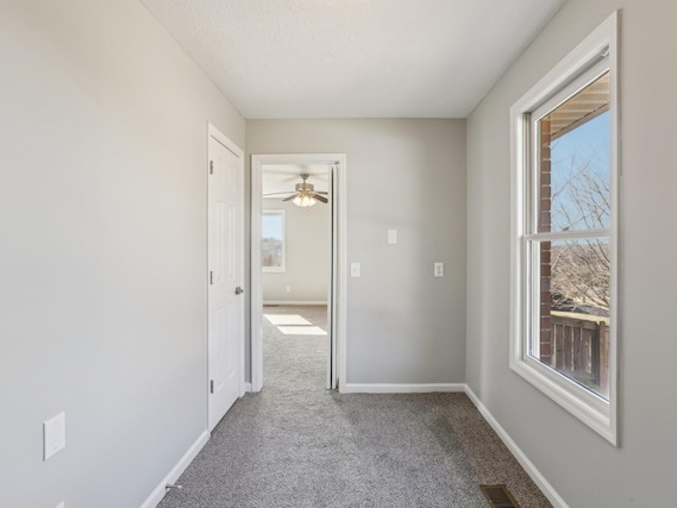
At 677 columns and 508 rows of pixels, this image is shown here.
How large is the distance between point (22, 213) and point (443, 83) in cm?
239

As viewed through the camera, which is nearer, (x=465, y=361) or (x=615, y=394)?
(x=615, y=394)

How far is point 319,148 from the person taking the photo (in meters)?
3.19

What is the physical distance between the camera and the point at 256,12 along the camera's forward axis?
1751 mm

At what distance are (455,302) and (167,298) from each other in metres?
2.29

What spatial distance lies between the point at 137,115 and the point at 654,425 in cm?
235

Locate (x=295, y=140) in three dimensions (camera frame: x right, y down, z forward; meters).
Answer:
(-0.37, -1.00, 3.20)

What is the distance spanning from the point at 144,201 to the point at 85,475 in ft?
3.68

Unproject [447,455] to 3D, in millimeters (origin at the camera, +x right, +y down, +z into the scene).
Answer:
(678, 1239, 2206)

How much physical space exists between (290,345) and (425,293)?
2.24m

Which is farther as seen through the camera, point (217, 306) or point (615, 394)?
point (217, 306)

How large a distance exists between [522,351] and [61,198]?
93.3 inches

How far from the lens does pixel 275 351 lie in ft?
14.6

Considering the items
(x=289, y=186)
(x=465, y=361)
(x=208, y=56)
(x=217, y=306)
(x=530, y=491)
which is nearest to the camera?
(x=530, y=491)

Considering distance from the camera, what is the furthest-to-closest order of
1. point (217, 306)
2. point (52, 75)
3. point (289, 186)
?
point (289, 186)
point (217, 306)
point (52, 75)

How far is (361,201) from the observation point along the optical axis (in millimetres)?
3170

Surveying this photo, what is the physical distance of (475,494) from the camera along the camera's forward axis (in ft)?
6.06

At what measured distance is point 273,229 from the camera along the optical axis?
8.03 metres

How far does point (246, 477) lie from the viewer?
204 centimetres

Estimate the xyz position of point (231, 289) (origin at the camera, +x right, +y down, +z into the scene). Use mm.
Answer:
(-852, 285, 2932)

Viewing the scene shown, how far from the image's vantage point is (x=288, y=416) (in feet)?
9.03

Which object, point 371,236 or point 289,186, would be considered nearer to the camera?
point 371,236

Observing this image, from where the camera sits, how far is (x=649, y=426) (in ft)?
3.85
